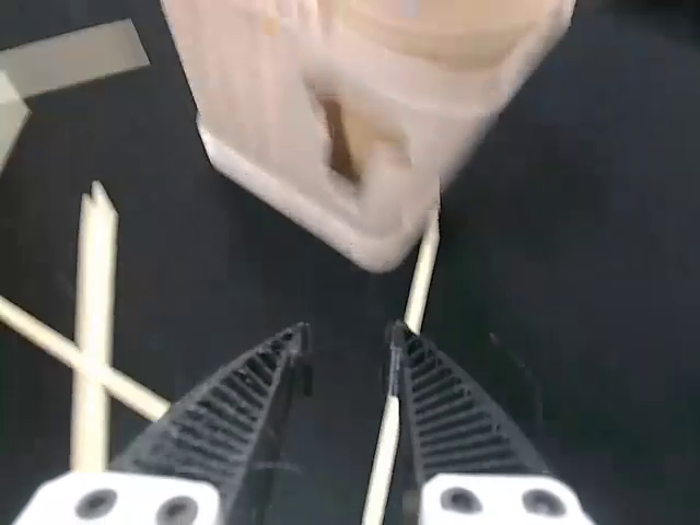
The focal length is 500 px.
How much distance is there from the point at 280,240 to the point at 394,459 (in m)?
0.130

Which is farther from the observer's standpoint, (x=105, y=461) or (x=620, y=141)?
(x=620, y=141)

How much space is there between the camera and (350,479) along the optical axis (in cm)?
24.4

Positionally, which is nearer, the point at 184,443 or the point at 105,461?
the point at 184,443

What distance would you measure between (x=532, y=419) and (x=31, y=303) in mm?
268

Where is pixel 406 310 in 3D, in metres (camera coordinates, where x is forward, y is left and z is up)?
(0.272, -0.035, -0.030)

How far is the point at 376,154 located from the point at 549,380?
0.527ft

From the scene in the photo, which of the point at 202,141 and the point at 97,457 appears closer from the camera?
the point at 97,457

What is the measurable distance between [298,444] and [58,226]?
0.175 metres

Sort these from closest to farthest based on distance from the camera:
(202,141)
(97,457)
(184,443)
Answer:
1. (184,443)
2. (97,457)
3. (202,141)

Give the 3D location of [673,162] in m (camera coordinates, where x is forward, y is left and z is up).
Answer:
(0.310, -0.206, 0.059)

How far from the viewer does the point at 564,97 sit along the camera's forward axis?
12.62 inches

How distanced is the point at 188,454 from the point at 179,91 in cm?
26.6

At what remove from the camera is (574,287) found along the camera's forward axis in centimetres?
28.3

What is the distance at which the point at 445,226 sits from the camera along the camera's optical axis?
290 mm

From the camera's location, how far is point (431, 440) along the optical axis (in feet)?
0.291

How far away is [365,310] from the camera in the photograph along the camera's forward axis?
10.66 inches

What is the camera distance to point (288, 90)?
7.64 inches

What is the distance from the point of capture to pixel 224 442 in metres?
0.088

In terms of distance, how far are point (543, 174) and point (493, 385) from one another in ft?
0.433

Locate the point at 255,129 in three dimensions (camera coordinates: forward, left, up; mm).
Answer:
(238, 42, 61)

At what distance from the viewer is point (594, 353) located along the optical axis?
0.894ft

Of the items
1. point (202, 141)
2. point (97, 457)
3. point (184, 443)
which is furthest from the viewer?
point (202, 141)
